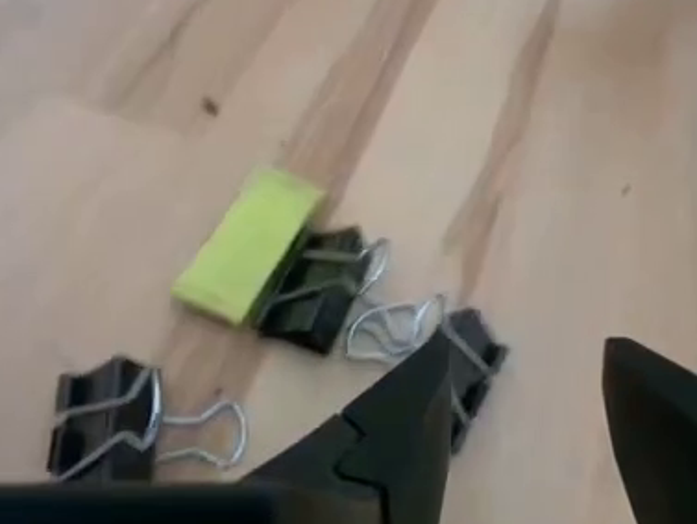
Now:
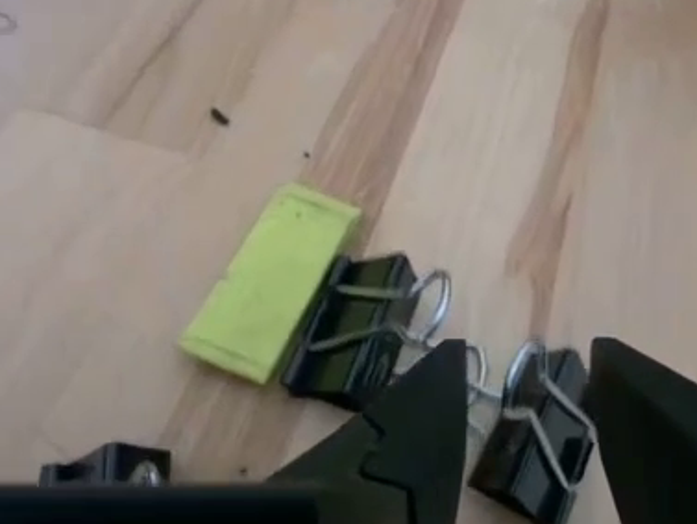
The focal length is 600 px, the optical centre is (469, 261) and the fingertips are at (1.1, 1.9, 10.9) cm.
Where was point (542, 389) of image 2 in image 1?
[446, 338]
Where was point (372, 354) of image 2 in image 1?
[328, 303]
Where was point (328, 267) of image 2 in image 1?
[295, 236]
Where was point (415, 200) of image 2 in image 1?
[372, 186]
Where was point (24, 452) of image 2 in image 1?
[45, 366]
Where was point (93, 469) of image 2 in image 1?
[101, 380]
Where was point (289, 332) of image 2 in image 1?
[261, 286]
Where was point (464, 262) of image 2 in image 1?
[410, 236]
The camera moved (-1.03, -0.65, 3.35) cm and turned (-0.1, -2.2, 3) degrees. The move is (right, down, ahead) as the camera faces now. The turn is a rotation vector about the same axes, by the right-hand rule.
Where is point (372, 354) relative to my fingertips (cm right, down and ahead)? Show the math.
Same point in image 1: (328, 303)
Lens distortion: small
Without the rotation = (328, 303) rotated by (0.1, 2.2, -3) degrees = (354, 308)
Parallax in y = 308 - 354 = -46 px
Pixels from centre = 308 - 261 = 47 px
Depth = (focal length * move down - pixels from centre * move ahead) / parallax = (600 * (-0.65) - 47 * 3.35) / (-46) = (-390 - 157.45) / (-46) = -547.45 / (-46) = 11.9 cm
Right of the camera = (x - centre x) * depth / focal length = (372 - 469) * 11.9 / 600 = -1.9 cm
Down from the camera = (y - centre y) * depth / focal length = (354 - 261) * 11.9 / 600 = 1.8 cm
Offset = (right, down, depth) - fingertips = (-1.9, 1.8, 11.9) - (1.1, 1.9, 10.9) = (-3.0, -0.1, 1.0) cm
Between the fingers? maybe
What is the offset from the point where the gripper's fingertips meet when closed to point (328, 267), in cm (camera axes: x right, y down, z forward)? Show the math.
Same point in image 1: (295, 236)
Lens distortion: small
Without the rotation = (295, 236) rotated by (0.1, 2.2, -3) degrees = (319, 244)
Parallax in y = 244 - 267 = -23 px
Pixels from centre = 244 - 261 = -17 px
Depth = (focal length * move down - pixels from centre * move ahead) / parallax = (600 * (-0.65) - (-17) * 3.35) / (-23) = (-390 - (-56.95)) / (-23) = -333.05 / (-23) = 14.5 cm
Right of the camera = (x - centre x) * depth / focal length = (328 - 469) * 14.5 / 600 = -3.4 cm
Down from the camera = (y - centre y) * depth / focal length = (267 - 261) * 14.5 / 600 = 0.1 cm
Offset = (right, down, depth) - fingertips = (-3.4, 0.1, 14.5) - (1.1, 1.9, 10.9) = (-4.5, -1.8, 3.6) cm
Between the fingers? no
